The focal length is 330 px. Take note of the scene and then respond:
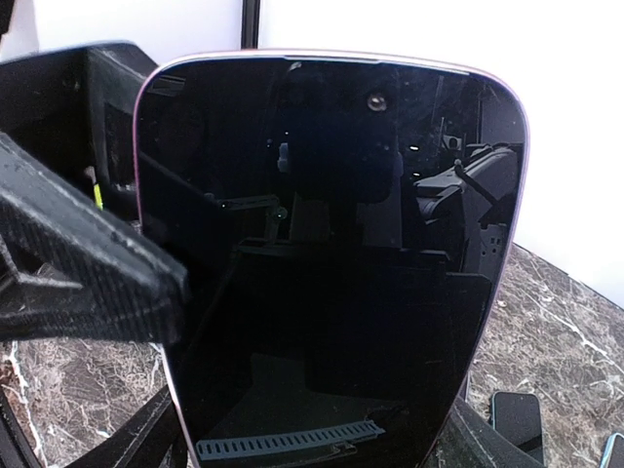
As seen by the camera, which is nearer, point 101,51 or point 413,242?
point 413,242

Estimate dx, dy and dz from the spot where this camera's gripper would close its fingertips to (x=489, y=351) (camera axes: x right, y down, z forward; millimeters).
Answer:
(238, 97, 270)

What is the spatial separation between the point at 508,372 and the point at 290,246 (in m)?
0.416

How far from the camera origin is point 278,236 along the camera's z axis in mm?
63

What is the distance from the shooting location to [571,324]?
40.1cm

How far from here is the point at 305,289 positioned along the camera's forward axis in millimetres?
67

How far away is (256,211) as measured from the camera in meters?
0.061

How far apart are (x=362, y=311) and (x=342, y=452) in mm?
51

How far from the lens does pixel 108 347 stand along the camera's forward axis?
0.319 meters

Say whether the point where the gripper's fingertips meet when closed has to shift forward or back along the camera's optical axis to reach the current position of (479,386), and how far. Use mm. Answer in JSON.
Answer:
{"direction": "forward", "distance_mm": 234}

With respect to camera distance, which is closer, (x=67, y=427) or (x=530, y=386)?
(x=67, y=427)

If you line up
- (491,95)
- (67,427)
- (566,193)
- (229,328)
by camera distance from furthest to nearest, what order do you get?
(566,193), (67,427), (229,328), (491,95)

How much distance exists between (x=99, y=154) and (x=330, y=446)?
0.125m

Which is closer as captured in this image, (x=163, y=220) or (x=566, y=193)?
(x=163, y=220)

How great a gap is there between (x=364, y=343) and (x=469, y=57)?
57.4cm

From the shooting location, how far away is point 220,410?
7.5 cm

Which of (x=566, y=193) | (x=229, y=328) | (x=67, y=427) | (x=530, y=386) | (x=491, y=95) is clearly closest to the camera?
(x=491, y=95)

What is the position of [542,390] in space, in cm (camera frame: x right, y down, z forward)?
(30.5, 19.8, 31.9)

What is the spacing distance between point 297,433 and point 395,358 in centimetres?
3.5

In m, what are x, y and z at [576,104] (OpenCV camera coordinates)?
(0.439, -0.208, 0.383)

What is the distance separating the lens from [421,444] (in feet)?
0.272

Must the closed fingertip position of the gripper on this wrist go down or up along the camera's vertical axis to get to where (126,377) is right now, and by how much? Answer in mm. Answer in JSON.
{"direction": "down", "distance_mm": 99}

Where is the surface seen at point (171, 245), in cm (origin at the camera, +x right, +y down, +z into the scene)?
(-2.6, 0.2, 6.2)

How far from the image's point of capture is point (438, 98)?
0.167 feet

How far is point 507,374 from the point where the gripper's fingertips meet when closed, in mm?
373

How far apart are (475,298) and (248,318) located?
0.161 feet

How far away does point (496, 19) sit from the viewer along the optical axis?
399 millimetres
